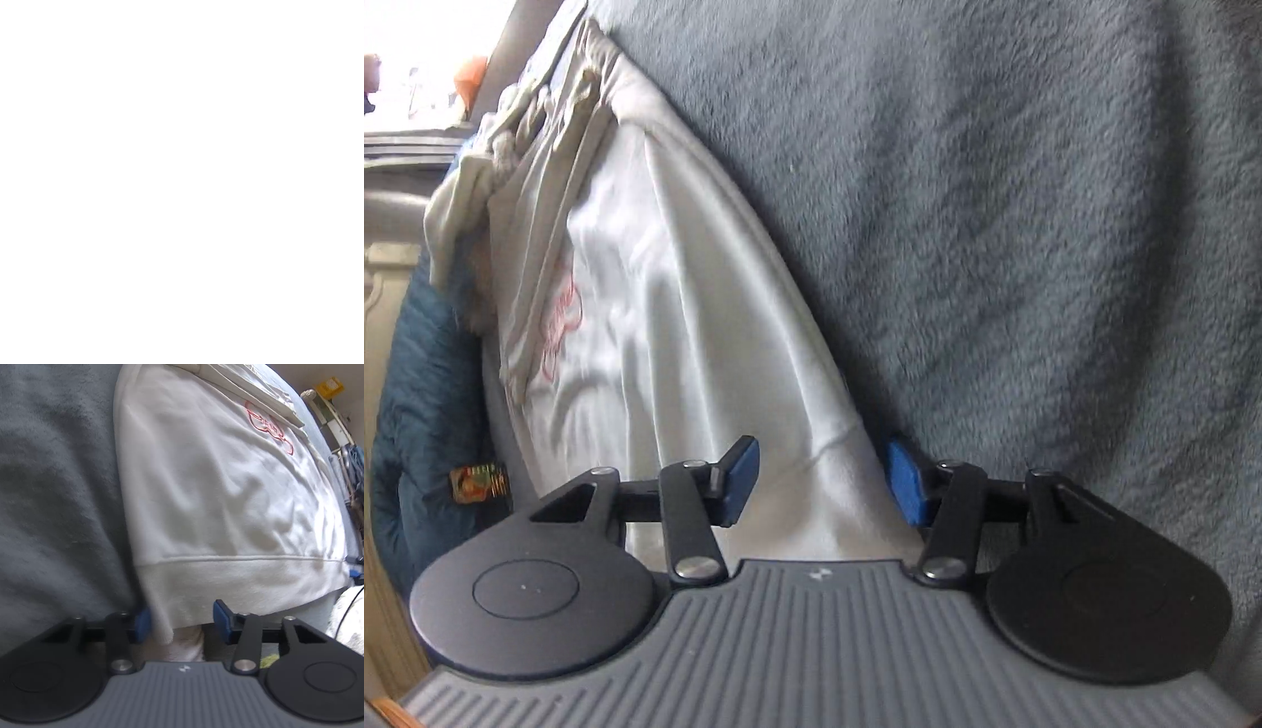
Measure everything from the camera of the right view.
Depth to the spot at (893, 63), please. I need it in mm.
Around 138 mm.
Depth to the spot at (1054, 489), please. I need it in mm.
Around 78 mm.
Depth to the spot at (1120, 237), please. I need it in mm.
Around 97 mm.
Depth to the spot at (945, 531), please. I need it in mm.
Around 67 mm.
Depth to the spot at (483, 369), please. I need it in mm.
Around 772 mm.
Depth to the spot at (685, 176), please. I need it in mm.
Around 203 mm.
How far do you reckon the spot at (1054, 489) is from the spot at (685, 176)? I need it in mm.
Around 215 mm.
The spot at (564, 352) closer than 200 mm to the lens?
No.
